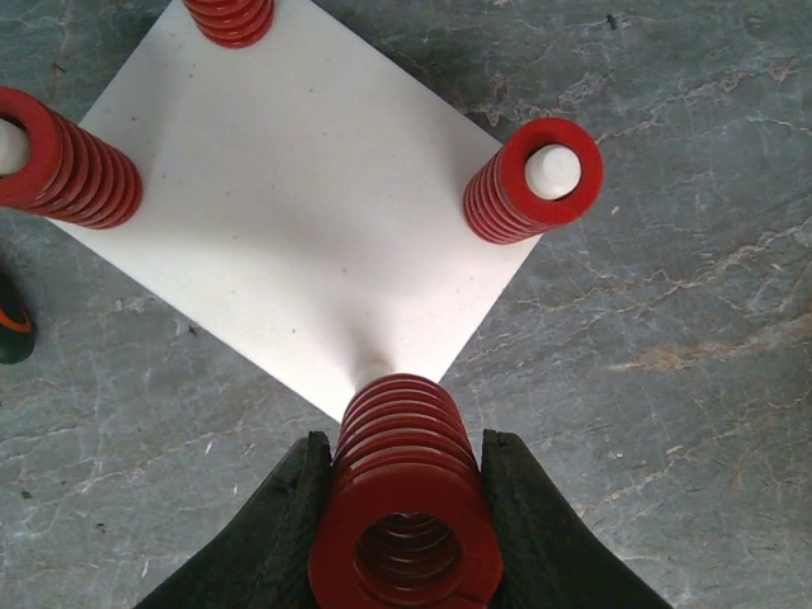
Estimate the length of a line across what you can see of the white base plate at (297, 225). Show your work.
True span ≈ 15.8 cm
Edges: (121, 70), (480, 320)
Span in pixels = √((480 − 121)² + (320 − 70)²) = 437 px
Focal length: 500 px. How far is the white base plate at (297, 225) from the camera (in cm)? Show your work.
Distance from the camera = focal length × true span ÷ span in pixels = 500 × 15.8 ÷ 437 = 18.1 cm
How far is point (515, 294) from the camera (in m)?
0.202
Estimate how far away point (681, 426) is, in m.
0.208
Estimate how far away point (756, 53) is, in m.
0.207
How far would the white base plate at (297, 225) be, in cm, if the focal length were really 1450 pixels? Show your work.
Distance from the camera = focal length × true span ÷ span in pixels = 1450 × 15.8 ÷ 437 = 52.4 cm
